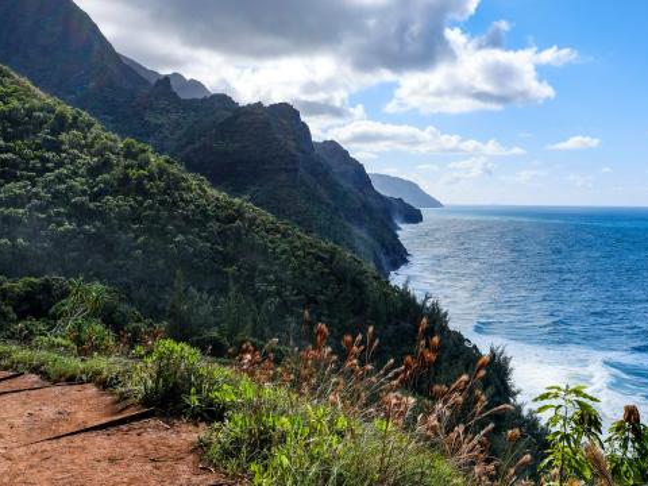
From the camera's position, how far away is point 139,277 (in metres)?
23.6

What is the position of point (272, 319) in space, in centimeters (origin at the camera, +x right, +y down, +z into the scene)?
(-236, 348, 2559)

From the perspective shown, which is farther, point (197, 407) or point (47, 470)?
point (197, 407)

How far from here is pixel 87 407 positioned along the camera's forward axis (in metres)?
6.49

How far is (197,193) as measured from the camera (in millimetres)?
32673

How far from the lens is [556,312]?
5860cm

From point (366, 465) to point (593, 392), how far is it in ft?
112

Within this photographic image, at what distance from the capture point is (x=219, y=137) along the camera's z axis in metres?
78.2

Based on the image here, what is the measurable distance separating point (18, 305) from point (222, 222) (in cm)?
1850

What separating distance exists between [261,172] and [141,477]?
7085 cm

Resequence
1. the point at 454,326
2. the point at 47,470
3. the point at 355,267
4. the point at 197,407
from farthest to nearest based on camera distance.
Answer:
1. the point at 454,326
2. the point at 355,267
3. the point at 197,407
4. the point at 47,470

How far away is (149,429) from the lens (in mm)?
5680

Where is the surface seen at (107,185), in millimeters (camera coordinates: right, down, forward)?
(-10690, -2833, 28020)

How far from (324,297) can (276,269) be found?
120 inches

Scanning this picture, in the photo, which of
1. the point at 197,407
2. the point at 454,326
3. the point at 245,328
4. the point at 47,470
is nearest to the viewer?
the point at 47,470

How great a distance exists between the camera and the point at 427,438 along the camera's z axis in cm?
561

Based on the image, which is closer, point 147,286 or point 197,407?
point 197,407

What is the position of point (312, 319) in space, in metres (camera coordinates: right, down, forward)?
(-0.54, 3.66, 26.88)

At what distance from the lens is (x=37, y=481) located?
4.51m

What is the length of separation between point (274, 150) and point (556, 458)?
74.2 m

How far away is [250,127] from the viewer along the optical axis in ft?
263

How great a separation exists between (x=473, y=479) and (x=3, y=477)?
12.5ft
